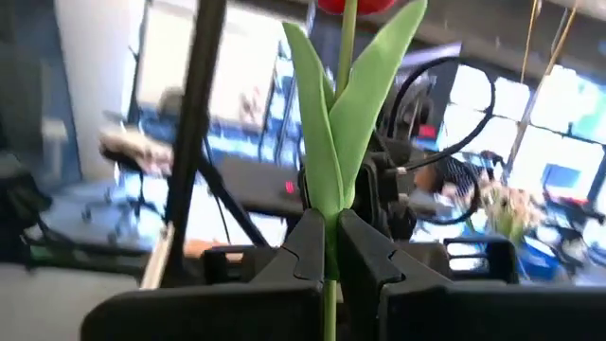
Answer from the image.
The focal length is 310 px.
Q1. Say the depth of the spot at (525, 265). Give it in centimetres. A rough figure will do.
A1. It's 338 cm away.

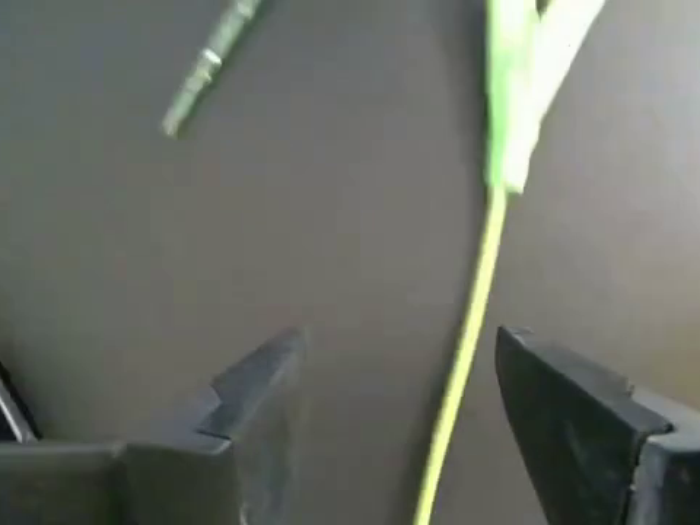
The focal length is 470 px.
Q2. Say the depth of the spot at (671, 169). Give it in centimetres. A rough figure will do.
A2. It's 17 cm away.

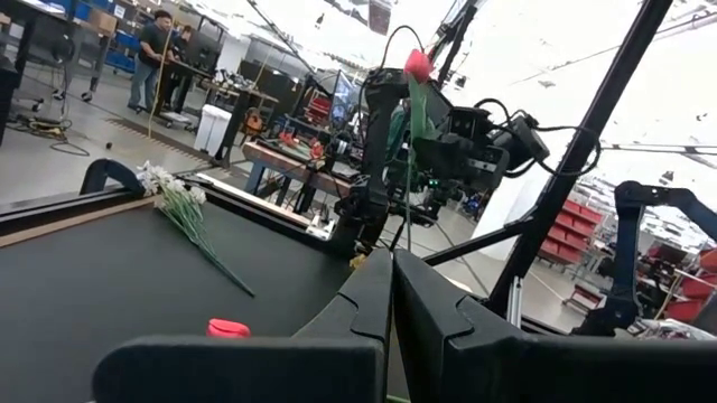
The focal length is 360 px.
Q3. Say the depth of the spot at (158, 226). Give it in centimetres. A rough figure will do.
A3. It's 57 cm away.

